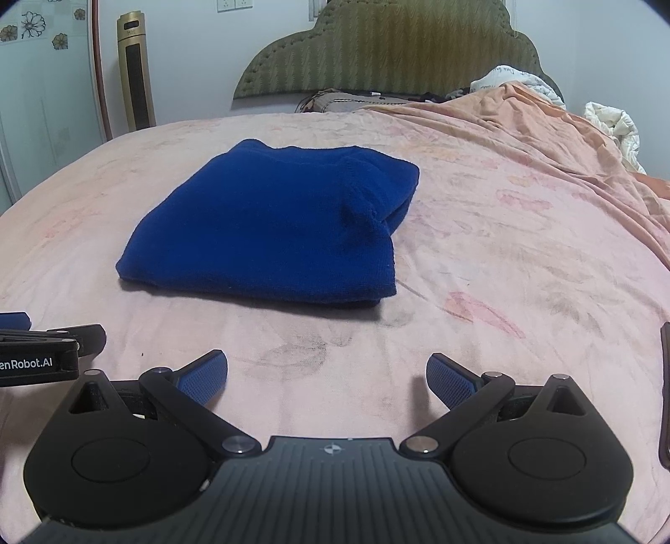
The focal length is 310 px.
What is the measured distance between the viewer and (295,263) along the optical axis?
200 mm

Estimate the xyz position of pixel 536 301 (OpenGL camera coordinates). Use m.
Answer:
(0.154, -0.016, -0.197)

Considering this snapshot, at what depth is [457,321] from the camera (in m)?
0.187

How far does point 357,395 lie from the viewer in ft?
0.494

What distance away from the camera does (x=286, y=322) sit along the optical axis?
0.612 ft

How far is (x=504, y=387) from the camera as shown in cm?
7.7

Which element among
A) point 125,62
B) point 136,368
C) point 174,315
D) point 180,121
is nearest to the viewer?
point 136,368

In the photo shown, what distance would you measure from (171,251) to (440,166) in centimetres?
36.5

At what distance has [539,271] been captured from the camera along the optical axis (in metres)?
0.224

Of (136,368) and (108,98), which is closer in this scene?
(136,368)

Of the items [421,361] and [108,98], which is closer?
[421,361]

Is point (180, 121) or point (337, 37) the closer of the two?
point (180, 121)

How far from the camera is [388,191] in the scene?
0.857 ft

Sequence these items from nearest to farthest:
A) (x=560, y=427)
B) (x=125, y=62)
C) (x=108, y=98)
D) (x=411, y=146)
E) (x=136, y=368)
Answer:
(x=560, y=427), (x=136, y=368), (x=411, y=146), (x=125, y=62), (x=108, y=98)

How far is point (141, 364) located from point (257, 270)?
0.312ft

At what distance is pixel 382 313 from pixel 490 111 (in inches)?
28.78

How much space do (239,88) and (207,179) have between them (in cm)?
133.2

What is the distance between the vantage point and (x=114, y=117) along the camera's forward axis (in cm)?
119.9

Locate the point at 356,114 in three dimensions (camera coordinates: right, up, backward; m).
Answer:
(0.064, 0.407, -0.694)

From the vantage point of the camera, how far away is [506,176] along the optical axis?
15.33 inches

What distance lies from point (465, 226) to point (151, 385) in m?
0.284

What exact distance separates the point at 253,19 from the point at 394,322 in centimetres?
159.9

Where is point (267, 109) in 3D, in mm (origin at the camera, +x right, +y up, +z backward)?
(-314, 855, -1377)
